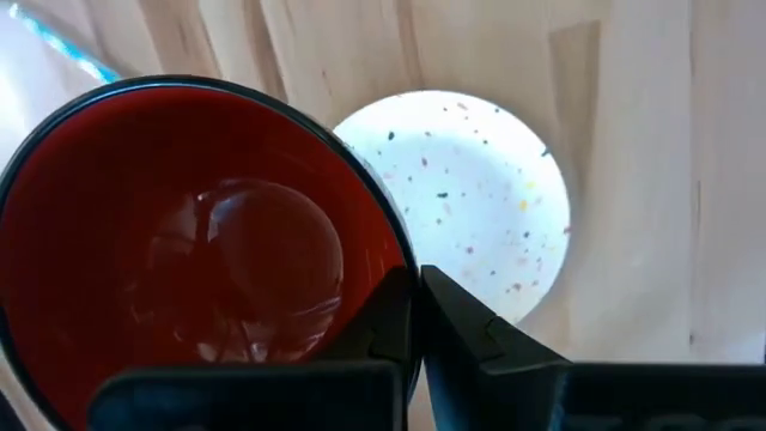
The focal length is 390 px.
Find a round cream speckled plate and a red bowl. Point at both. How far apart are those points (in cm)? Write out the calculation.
Round cream speckled plate: pixel (463, 165), depth ~ 28.2 cm
Red bowl: pixel (204, 240), depth ~ 13.9 cm
Difference in the image plane ~ 13.1 cm
Depth difference = 28.2 - 13.9 = 14.3 cm
Total distance = sqrt(difference in the image plane**2 + depth difference**2) = sqrt(13.1**2 + 14.3**2) = 19.4 cm
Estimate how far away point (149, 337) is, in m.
0.133
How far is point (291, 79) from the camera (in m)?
0.277
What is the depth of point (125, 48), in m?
0.284
